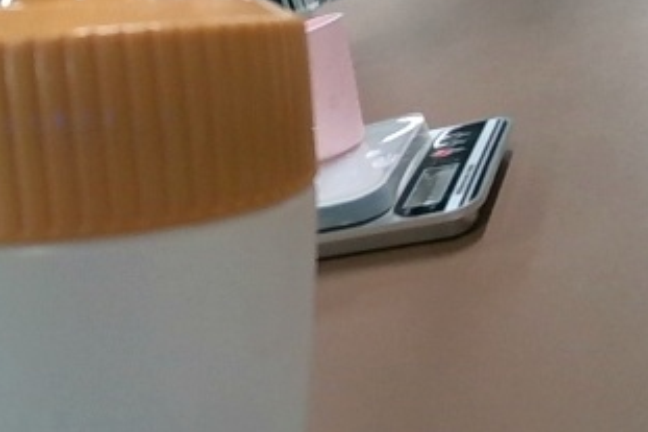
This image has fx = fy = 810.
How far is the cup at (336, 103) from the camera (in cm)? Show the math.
Physical size: about 9.1 cm
Edge pixels: (328, 13), (341, 154)
Apparent size = sqrt((341 - 328)^2 + (154 - 13)^2) = 142 px
Distance from the camera = focal length * physical size / apparent size = 810 * 9.1 / 142 = 51.9 cm
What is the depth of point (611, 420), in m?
0.266
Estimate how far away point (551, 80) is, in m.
0.634
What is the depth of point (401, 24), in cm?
114.1
